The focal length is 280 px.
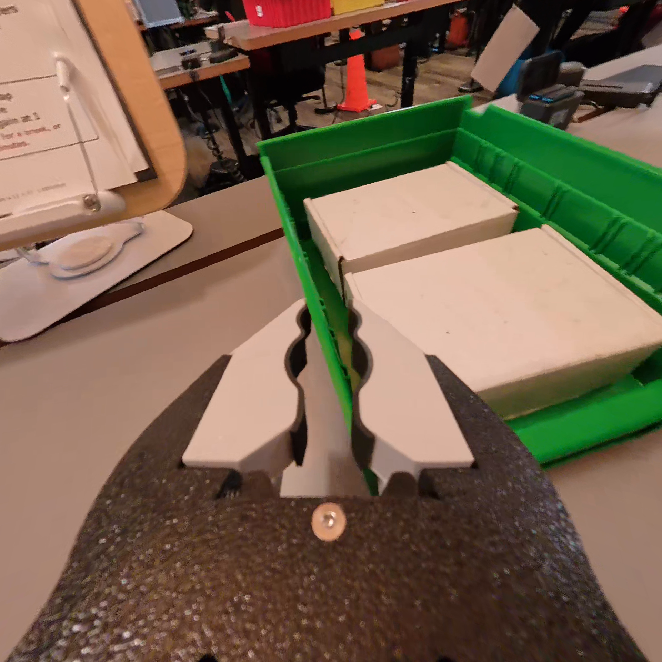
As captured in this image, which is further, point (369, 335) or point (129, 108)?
point (129, 108)

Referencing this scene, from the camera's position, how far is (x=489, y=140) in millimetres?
254

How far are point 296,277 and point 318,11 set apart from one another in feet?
5.362

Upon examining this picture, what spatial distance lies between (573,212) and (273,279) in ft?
0.836

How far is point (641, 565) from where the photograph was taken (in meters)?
0.135

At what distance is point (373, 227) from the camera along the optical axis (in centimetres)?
23.1

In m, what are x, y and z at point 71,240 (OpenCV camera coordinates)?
(-0.348, -0.121, 0.372)

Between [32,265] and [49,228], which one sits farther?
[32,265]

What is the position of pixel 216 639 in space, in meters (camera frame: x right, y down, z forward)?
(-0.016, 0.042, 0.038)

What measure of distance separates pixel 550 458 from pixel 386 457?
104mm

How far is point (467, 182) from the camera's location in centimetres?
25.7

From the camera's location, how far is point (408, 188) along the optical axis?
0.861 feet

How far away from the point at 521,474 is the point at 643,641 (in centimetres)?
15.2

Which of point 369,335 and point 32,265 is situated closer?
point 369,335

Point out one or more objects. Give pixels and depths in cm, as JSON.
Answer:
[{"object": "green bin", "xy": [358, 143], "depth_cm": 27.2}, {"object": "orange cone", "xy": [356, 79], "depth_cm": 263.2}]

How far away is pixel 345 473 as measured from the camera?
17.4 cm

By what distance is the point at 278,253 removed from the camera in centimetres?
31.9

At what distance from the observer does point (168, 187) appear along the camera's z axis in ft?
0.766
